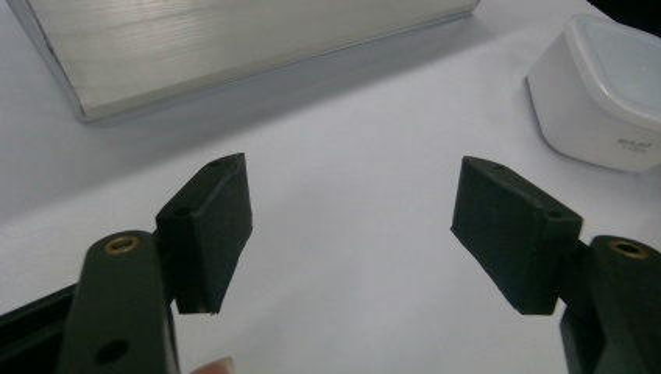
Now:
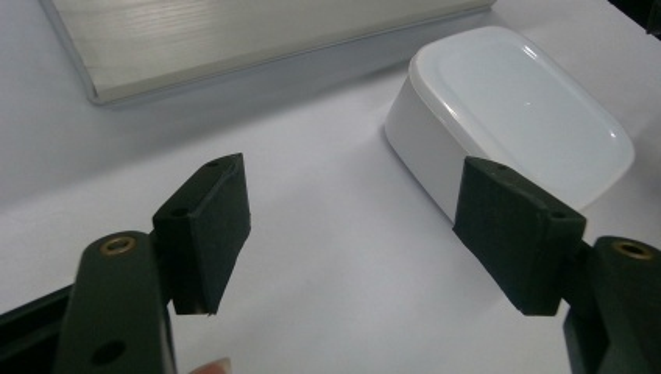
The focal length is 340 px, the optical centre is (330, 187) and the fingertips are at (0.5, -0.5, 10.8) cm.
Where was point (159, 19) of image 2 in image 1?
[145, 38]
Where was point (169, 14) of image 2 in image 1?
[155, 33]
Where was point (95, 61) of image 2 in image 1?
[82, 81]
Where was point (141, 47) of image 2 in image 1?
[127, 66]
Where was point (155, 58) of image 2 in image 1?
[141, 76]
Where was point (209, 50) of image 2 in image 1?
[196, 65]
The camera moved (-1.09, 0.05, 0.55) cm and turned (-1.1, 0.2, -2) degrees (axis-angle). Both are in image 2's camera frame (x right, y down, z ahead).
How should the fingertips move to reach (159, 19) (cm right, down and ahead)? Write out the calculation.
Match in image 1: (145, 38)
Lens distortion: small
Corrected for the turn = (145, 38) rotated by (1.1, -0.2, 2) degrees = (147, 23)
Disparity in x = 147 − 159 = -12 px
Pixels from centre = 147 − 330 = -183 px
Depth = (focal length × move right − pixels from centre × move ahead) ÷ disparity = (340 × (-1.09) − (-183) × 0.55) ÷ (-12) = (-370.6 − (-100.65)) ÷ (-12) = -269.95 ÷ (-12) = 22.5 cm
Right of the camera ≈ -11.5 cm
Down from the camera ≈ -11.3 cm
Offset = (right, down, depth) − fingertips = (-11.5, -11.3, 22.5) − (0.5, -0.5, 10.8) = (-12.0, -10.8, 11.7) cm
Between the fingers? no
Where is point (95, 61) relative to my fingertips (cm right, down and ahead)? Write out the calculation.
Match in image 1: (82, 81)
Lens distortion: small, but the shift is too small to rely on once the turn is undone
Depth ≈ 19.8 cm
Right of the camera ≈ -13.9 cm
Down from the camera ≈ -7.4 cm
Offset = (right, down, depth) − fingertips = (-13.9, -7.4, 19.8) − (0.5, -0.5, 10.8) = (-14.4, -6.9, 9.0) cm
Between the fingers? no
